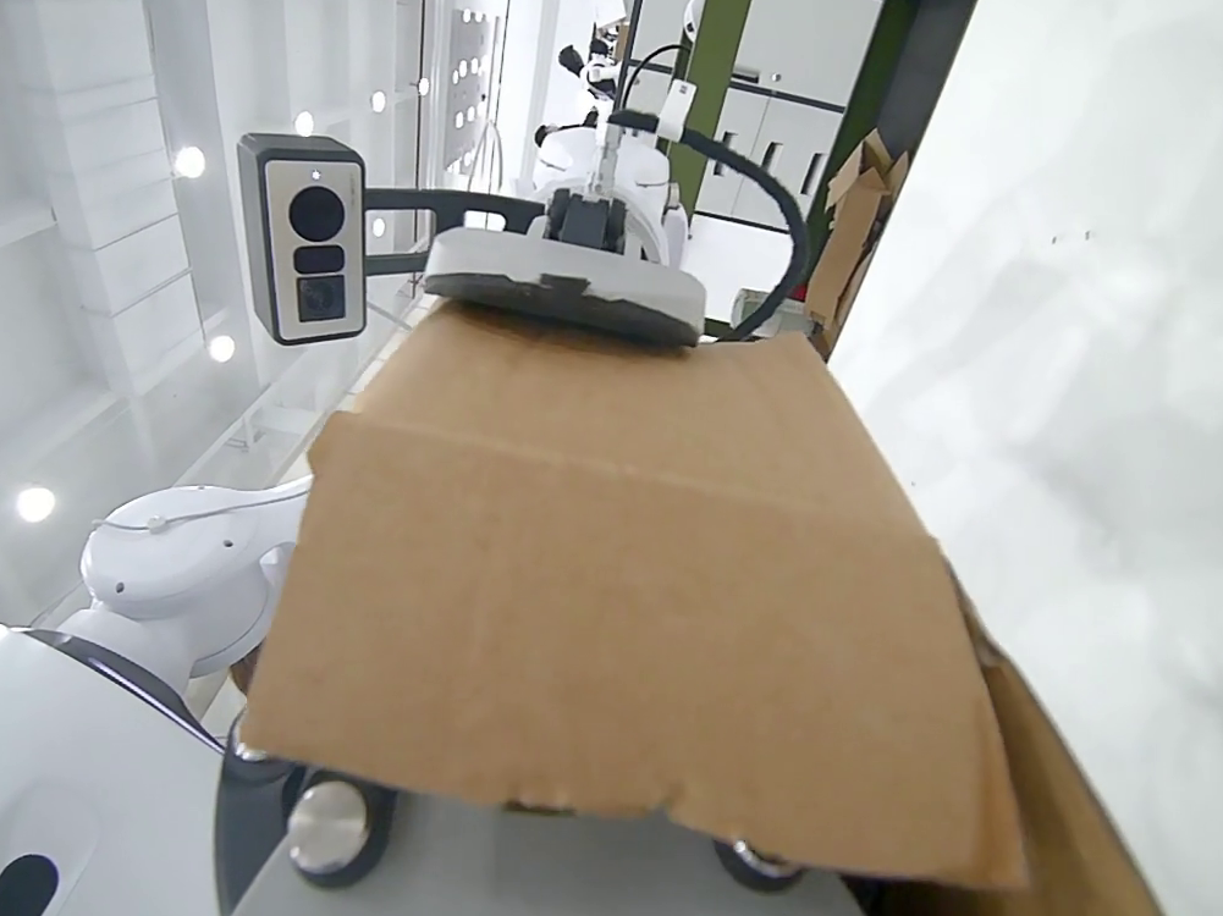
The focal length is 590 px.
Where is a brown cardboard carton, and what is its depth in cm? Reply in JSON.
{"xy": [584, 572], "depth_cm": 6.4}
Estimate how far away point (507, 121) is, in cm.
605.1
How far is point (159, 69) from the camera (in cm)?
390.6
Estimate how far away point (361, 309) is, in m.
0.21
